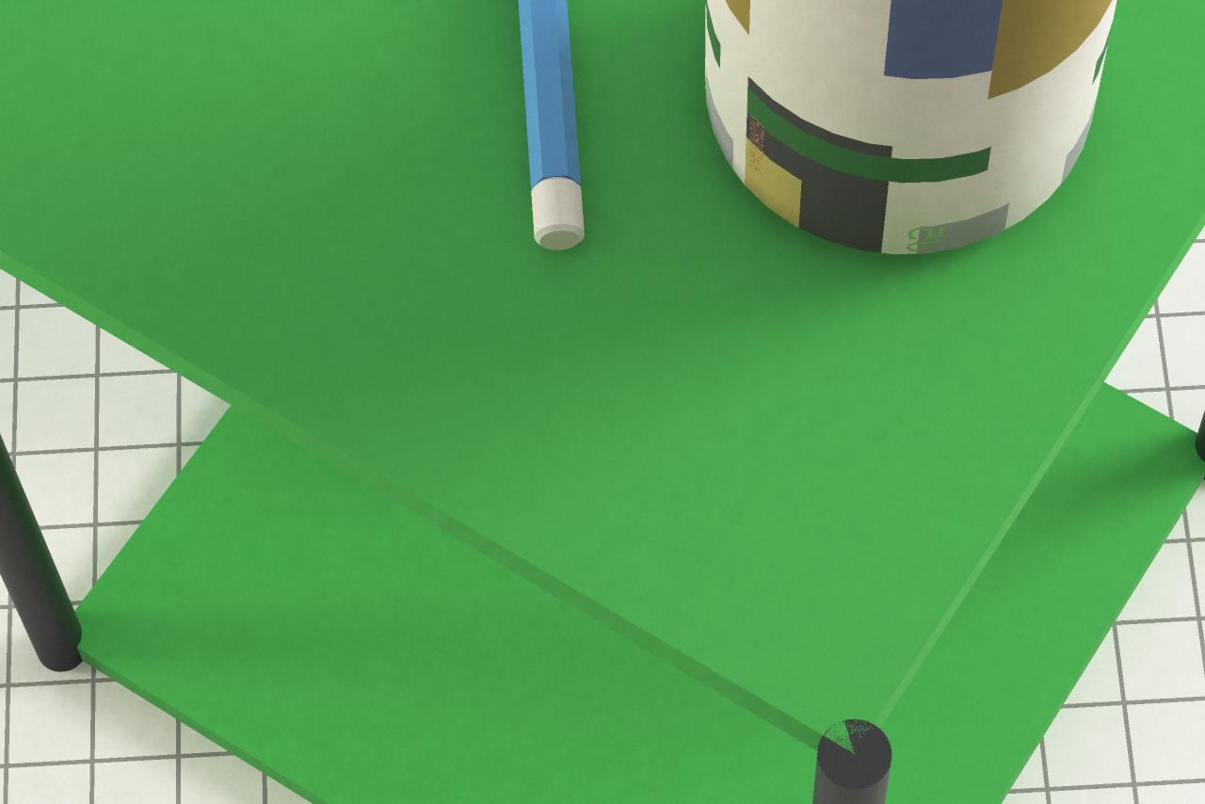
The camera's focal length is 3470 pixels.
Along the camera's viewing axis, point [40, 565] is 35.5 inches out.
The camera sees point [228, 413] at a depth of 38.7 inches.
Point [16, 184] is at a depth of 28.2 inches.
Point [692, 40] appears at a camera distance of 28.6 inches.
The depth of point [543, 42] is 28.2 inches.
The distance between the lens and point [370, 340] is 27.5 inches.
